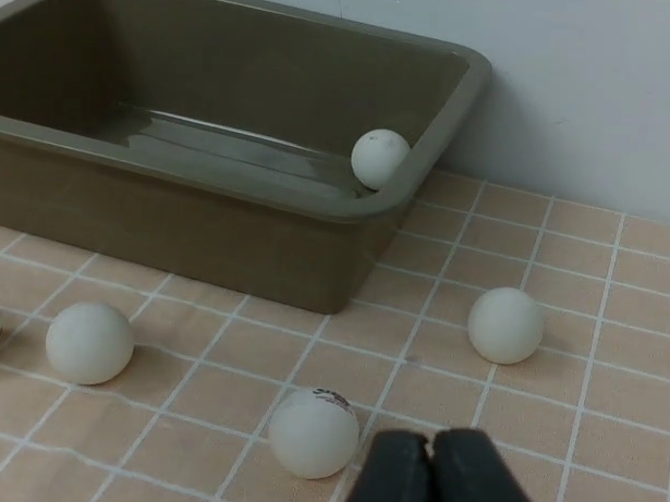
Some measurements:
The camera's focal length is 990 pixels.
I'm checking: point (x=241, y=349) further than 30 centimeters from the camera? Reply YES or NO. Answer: YES
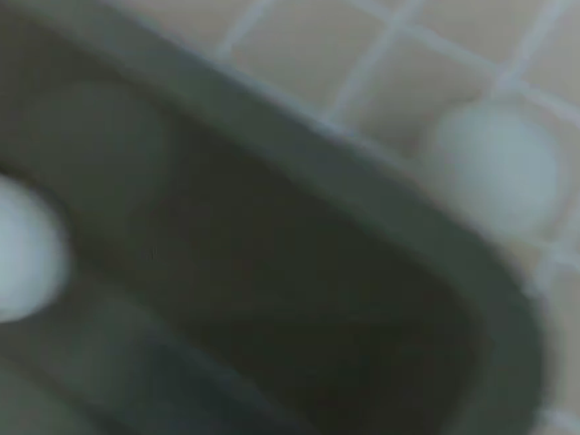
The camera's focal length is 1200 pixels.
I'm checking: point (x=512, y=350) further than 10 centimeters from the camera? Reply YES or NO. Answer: YES
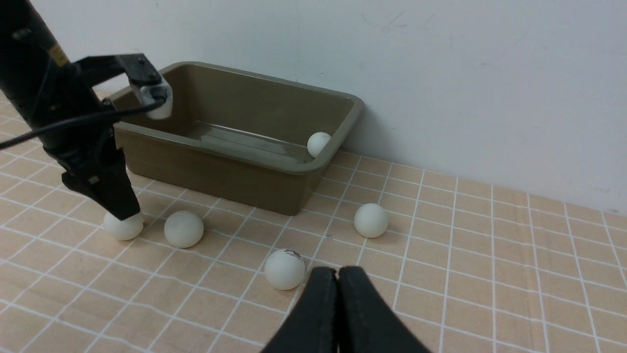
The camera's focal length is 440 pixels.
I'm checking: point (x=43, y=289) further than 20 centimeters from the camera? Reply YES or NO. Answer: YES
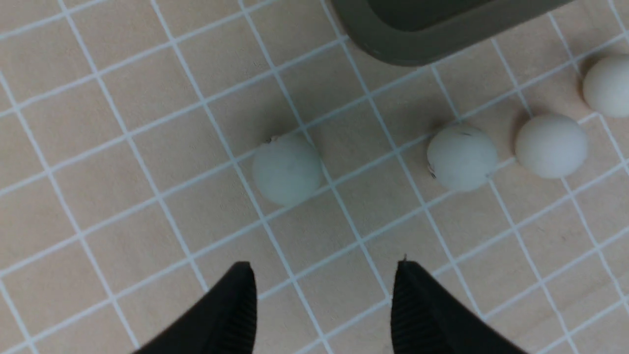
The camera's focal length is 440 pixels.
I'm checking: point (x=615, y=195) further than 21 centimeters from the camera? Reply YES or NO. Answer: YES
